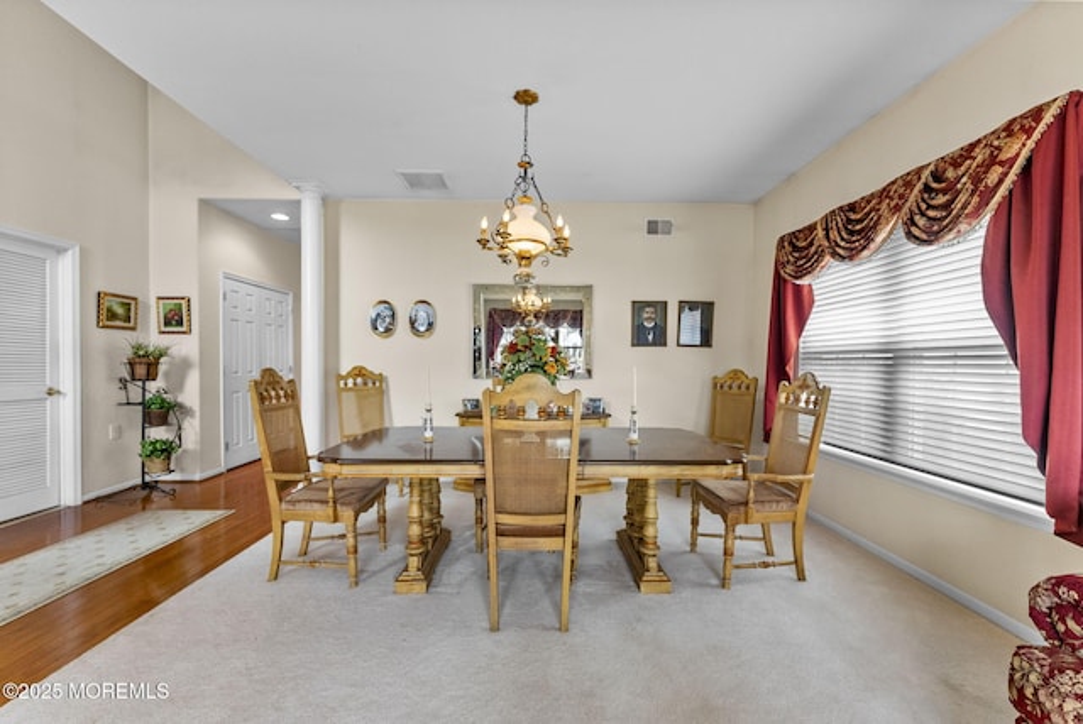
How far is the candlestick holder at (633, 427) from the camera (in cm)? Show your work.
Edges: (633, 405), (633, 444)
Real size ≈ 23.1 cm
Size in pixels = 444 - 405 = 39 px
Focal length ≈ 450 px
Distance = focal length · real size / size in pixels = 450 · 23.1 / 39 = 266.5 cm
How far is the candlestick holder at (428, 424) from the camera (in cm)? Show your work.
Edges: (428, 402), (428, 442)
Real size ≈ 24.0 cm
Size in pixels = 442 - 402 = 40 px
Distance = focal length · real size / size in pixels = 450 · 24.0 / 40 = 270.0 cm
